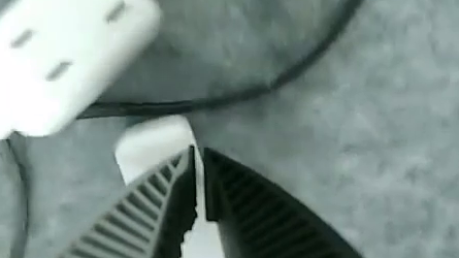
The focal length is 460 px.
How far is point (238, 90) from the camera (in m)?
0.14
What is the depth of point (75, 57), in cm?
11.3
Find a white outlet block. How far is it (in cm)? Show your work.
Pixel: (57, 53)
Opposite edges: (7, 7), (97, 97)
Span in pixels = √((97 − 7)² + (97 − 7)²) = 127 px
Actual span ≈ 3.0 cm
Depth = focal length × actual span ÷ span in pixels = 460 × 3.0 ÷ 127 = 10.9 cm
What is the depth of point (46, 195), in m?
0.14
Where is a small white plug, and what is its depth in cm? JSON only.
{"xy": [158, 142], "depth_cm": 12.9}
